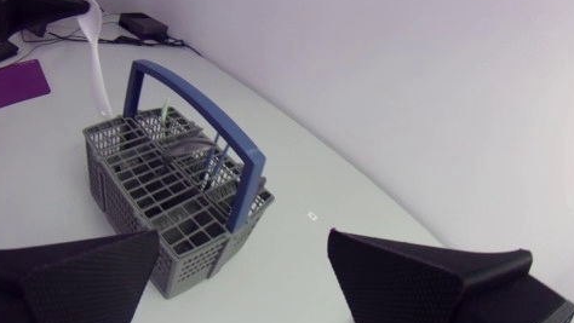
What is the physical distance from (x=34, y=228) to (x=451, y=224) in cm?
86.7

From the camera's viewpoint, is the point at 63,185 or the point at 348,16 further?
the point at 348,16

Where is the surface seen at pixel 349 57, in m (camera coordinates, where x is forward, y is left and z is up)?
(0.659, -0.165, 0.264)

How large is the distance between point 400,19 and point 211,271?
0.646 m

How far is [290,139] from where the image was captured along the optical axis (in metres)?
0.693

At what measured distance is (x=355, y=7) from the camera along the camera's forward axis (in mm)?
602

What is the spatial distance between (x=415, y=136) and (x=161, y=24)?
97.0cm

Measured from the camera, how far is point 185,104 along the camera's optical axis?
630mm

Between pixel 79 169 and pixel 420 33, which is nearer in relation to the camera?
pixel 79 169

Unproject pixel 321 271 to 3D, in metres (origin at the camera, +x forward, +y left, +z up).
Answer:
(0.419, -0.060, -0.177)

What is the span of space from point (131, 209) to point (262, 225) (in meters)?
0.243

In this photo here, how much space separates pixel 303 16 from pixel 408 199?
1.847 ft

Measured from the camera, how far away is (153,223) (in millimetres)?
233

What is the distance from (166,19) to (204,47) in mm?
286

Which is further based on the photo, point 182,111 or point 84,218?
point 182,111

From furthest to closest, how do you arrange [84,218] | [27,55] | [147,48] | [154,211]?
[147,48]
[27,55]
[84,218]
[154,211]

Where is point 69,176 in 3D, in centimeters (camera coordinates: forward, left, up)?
(33.9, 34.3, -2.2)

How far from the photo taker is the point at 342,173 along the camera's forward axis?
2.206 ft

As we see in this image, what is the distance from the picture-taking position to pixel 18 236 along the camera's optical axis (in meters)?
0.225

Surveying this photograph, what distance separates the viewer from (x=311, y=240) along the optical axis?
46.5cm

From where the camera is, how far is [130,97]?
30.4 centimetres

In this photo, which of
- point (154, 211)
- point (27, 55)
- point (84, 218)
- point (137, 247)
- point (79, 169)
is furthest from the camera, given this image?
point (27, 55)

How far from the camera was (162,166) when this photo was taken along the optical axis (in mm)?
289
